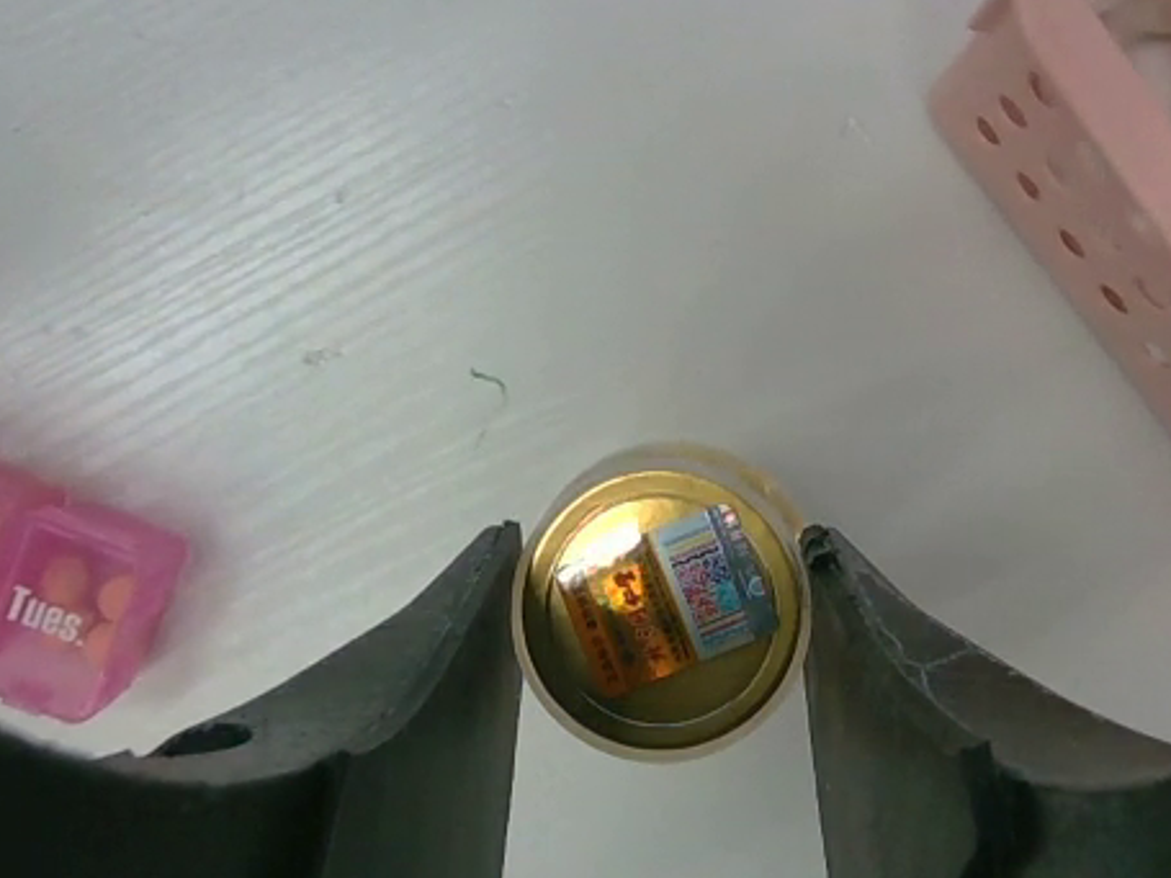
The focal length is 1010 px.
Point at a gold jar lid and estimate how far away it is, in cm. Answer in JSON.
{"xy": [660, 590], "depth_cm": 13.0}
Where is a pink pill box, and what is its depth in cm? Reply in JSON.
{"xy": [14, 583], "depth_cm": 19.8}
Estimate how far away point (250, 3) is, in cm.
21.8
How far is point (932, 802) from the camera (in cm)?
6.9
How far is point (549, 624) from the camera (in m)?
0.130
